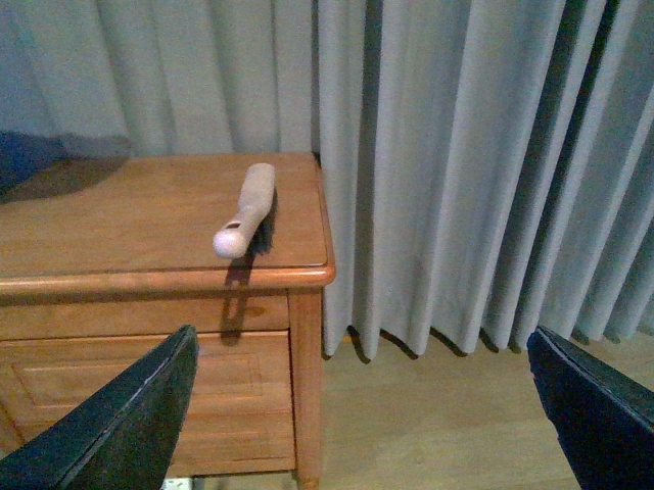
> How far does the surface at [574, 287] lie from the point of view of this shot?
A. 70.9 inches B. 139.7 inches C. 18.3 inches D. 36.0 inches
D. 36.0 inches
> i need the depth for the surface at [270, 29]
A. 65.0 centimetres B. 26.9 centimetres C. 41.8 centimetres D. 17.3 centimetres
A. 65.0 centimetres
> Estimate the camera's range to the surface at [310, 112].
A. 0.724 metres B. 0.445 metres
A. 0.724 metres
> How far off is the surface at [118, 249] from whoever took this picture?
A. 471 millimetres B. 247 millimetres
A. 471 millimetres
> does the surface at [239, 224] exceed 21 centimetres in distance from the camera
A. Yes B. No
A. Yes
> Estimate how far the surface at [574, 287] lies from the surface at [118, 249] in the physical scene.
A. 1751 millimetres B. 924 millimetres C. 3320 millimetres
B. 924 millimetres
